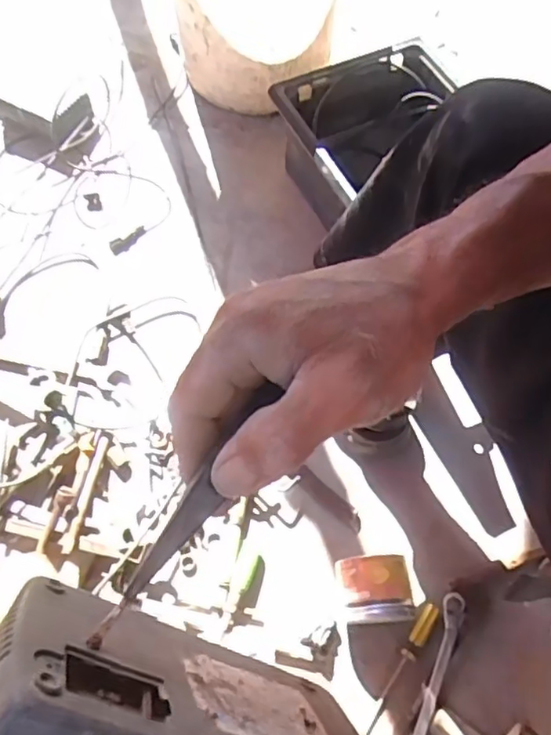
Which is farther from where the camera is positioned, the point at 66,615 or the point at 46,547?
the point at 46,547

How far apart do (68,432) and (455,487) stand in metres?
0.50

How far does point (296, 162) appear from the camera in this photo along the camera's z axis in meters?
0.92

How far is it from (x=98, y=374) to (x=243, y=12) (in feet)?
1.92

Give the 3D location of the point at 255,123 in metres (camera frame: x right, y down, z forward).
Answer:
(-0.035, -0.424, 1.053)

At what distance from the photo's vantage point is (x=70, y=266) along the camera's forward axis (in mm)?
930

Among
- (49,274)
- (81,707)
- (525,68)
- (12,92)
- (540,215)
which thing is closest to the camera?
(81,707)

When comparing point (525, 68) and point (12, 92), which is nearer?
point (12, 92)

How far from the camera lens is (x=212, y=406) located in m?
0.25

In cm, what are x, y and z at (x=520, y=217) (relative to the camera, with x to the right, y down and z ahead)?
(10.6, -6.5, 26.3)

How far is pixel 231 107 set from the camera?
1.06 metres

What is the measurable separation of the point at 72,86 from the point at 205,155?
0.26m

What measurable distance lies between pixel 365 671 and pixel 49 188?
0.83 meters

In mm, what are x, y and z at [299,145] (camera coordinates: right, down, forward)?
(35, -323, 880)

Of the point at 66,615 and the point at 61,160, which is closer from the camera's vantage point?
the point at 66,615

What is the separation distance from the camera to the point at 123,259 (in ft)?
3.04

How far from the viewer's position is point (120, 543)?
28.18 inches

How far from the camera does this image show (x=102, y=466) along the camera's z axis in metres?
0.78

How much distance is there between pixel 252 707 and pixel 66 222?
85.8 cm

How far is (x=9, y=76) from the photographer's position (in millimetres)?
1026

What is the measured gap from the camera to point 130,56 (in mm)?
1112

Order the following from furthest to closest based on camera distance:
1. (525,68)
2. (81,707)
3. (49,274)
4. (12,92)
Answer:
(525,68), (12,92), (49,274), (81,707)

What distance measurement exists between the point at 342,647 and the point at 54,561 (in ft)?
1.12
